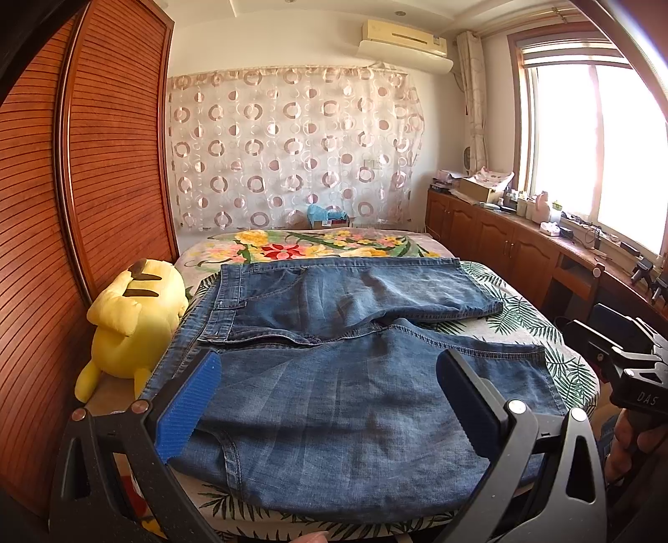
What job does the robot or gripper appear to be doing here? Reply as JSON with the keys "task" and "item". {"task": "handling or folding clothing", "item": "denim jeans"}
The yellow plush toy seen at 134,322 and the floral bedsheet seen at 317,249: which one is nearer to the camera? the yellow plush toy
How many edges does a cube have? 12 edges
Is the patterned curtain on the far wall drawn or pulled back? Drawn across
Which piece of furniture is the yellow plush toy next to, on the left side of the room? The yellow plush toy is next to the wooden wardrobe with slatted doors.
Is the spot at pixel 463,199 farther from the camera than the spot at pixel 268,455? yes
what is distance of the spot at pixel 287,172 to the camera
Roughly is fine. 196 cm
